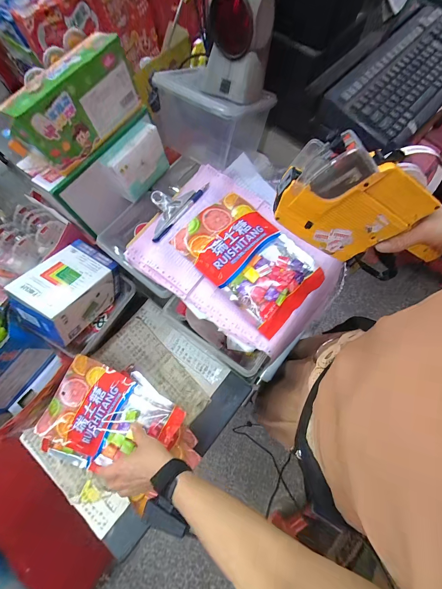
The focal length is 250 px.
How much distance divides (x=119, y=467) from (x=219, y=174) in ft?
1.835

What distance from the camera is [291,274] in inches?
16.84

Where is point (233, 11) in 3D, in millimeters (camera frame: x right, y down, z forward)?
(19, -416, 365)

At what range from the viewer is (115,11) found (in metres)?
1.187

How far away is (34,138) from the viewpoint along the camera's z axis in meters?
0.364

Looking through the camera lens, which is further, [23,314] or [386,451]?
[23,314]

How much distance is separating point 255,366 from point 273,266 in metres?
0.180

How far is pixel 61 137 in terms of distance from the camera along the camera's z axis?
38.0 centimetres

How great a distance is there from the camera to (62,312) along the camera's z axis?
42.4 cm

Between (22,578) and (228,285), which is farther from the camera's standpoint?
(22,578)

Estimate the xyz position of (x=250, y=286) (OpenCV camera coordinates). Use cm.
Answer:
(5.0, -1.3, 41.8)

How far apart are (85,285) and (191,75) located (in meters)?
0.462

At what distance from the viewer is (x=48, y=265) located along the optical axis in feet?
1.481

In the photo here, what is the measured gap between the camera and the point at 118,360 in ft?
1.954

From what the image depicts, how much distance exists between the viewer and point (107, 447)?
1.579ft

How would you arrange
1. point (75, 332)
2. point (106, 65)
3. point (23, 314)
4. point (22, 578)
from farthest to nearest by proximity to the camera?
point (22, 578) > point (75, 332) > point (23, 314) > point (106, 65)

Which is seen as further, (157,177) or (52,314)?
(157,177)

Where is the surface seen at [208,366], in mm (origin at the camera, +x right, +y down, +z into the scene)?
(-30, 175, 598)

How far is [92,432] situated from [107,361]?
0.157 m

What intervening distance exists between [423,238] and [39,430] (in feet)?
2.370

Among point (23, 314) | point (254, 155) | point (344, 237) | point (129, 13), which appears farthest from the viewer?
point (129, 13)

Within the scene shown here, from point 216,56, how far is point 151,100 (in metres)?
0.175

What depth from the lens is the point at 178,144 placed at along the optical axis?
601mm
